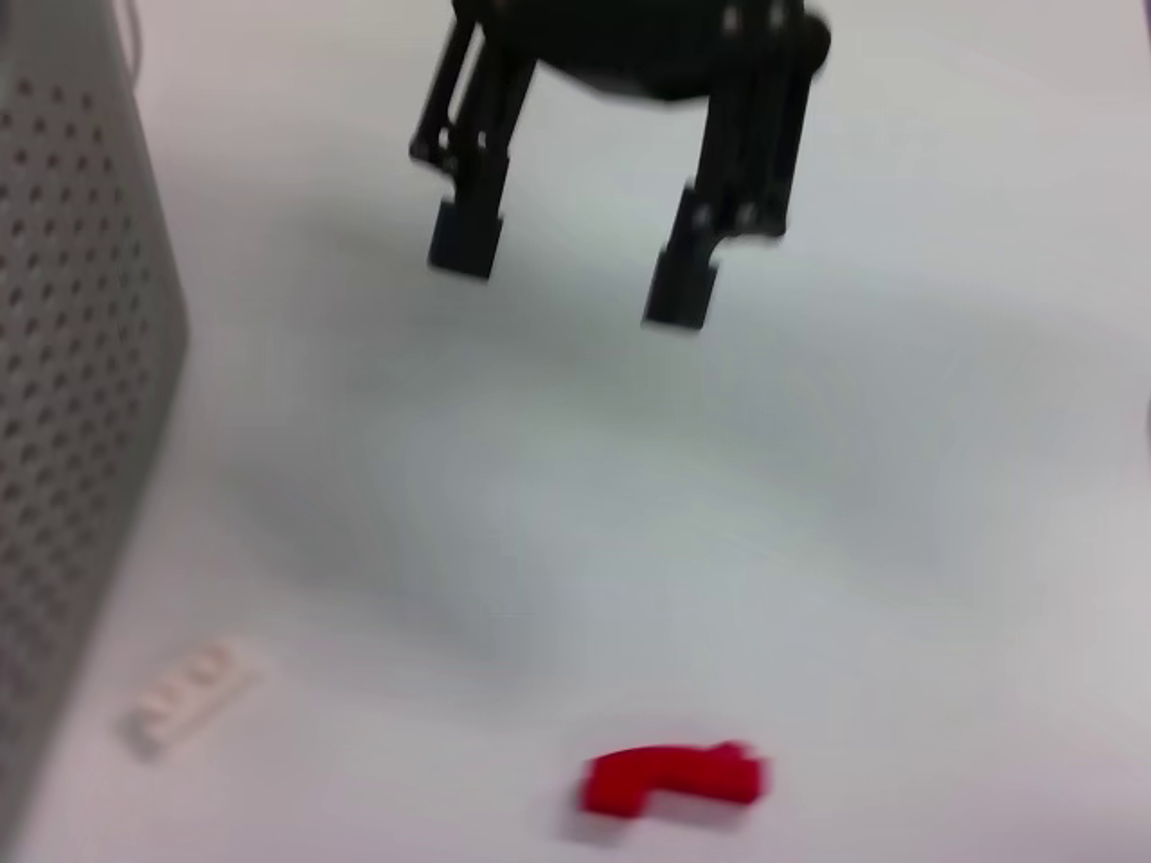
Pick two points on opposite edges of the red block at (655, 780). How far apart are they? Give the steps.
True size ≈ 4.9 cm
Edges: (579, 790), (764, 767)
Size in pixels = √((764 - 579)² + (790 - 767)²) = 186 px
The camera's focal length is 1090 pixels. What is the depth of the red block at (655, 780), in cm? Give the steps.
Distance from the camera = focal length × true size / size in pixels = 1090 × 4.9 / 186 = 28.7 cm
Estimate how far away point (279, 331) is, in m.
0.370
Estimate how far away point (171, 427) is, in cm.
34.4
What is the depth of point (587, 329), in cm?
38.1
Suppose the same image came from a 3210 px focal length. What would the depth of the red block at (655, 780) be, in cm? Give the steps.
Distance from the camera = focal length × true size / size in pixels = 3210 × 4.9 / 186 = 84.6 cm
